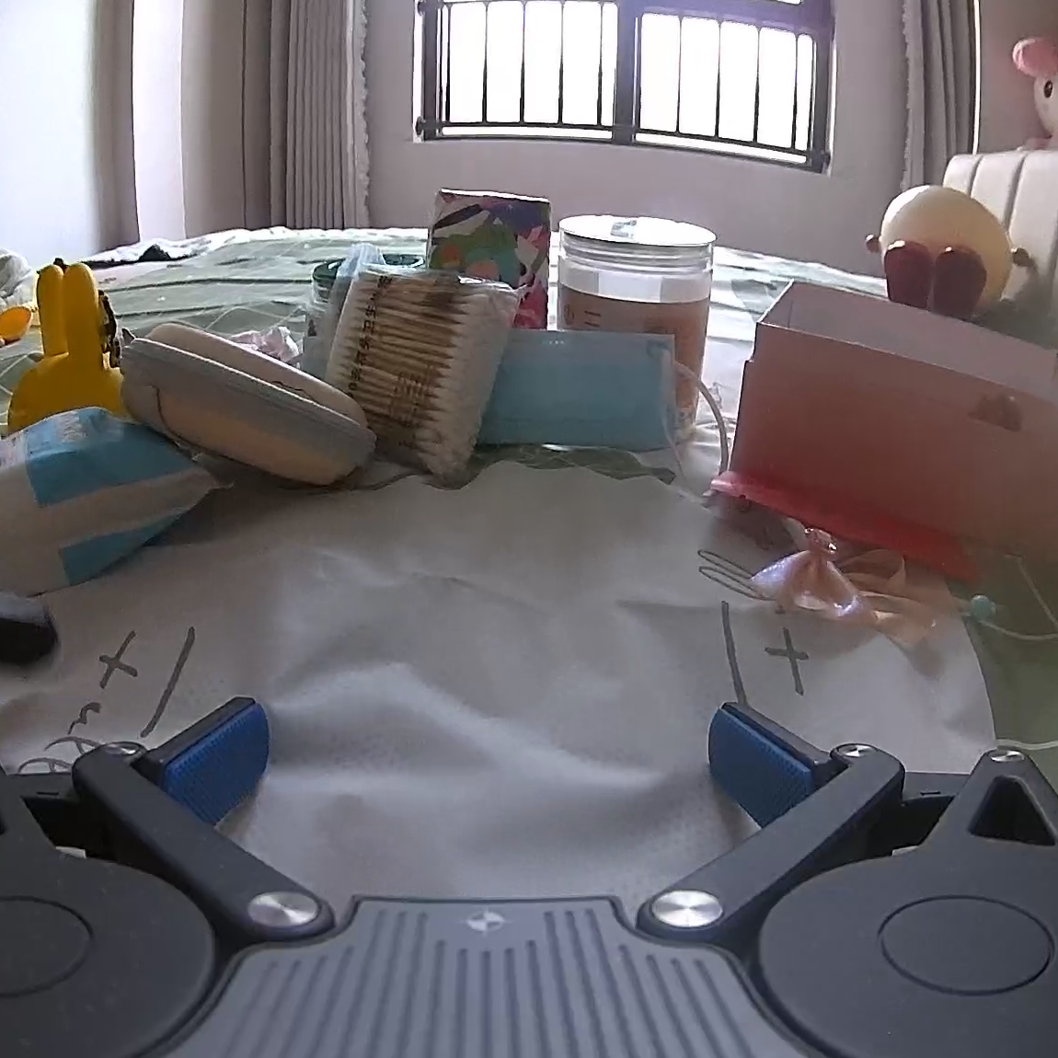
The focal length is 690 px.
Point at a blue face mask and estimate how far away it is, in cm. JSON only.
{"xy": [578, 390], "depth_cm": 27.5}
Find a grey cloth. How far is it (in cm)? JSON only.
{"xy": [477, 625], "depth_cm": 18.7}
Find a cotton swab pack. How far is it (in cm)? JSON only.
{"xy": [412, 358], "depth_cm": 26.4}
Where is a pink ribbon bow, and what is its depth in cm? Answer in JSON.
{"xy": [835, 583], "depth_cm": 18.4}
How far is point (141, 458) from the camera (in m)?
0.203
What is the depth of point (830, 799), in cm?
7.2
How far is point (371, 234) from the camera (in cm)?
119.1
